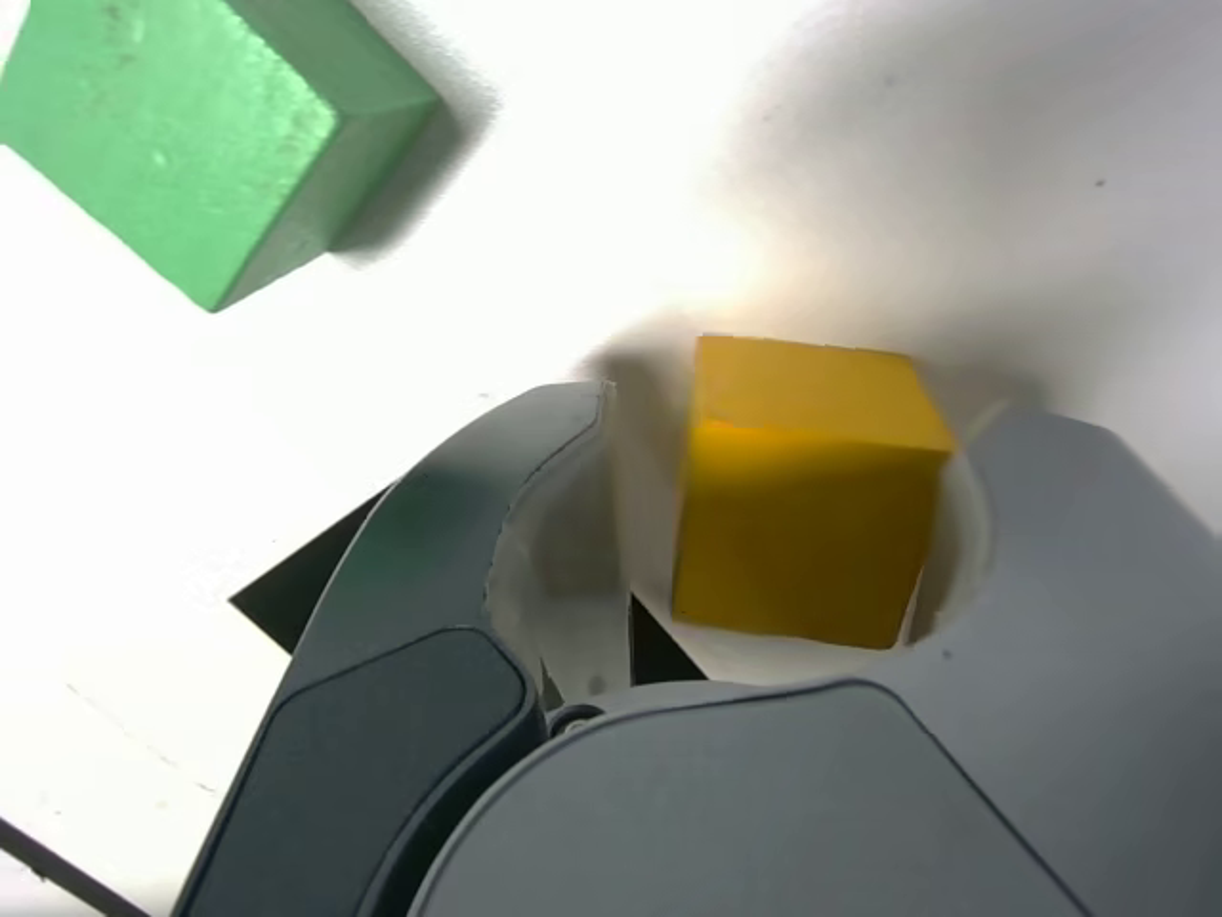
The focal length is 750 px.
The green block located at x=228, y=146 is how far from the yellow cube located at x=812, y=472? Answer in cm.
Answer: 9 cm.
